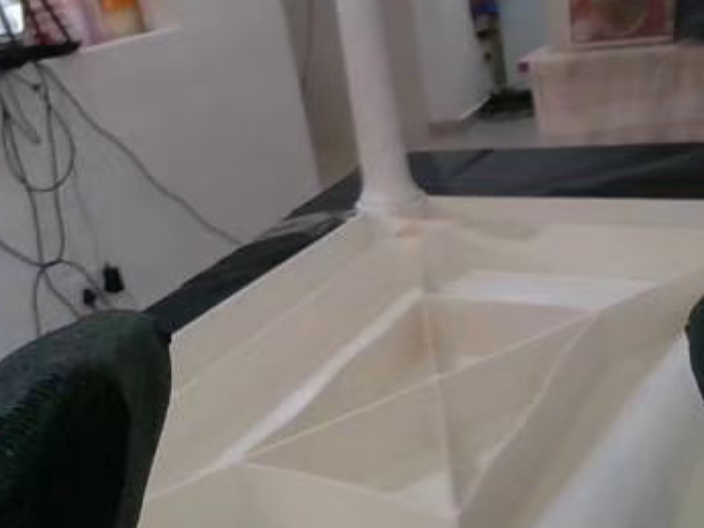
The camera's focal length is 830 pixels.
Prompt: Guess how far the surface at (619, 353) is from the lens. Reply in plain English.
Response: Estimated at 0.415 m.

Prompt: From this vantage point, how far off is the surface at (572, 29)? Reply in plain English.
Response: I'd say 1.414 m.

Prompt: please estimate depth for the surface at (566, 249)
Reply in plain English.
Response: Somewhere near 0.546 m.

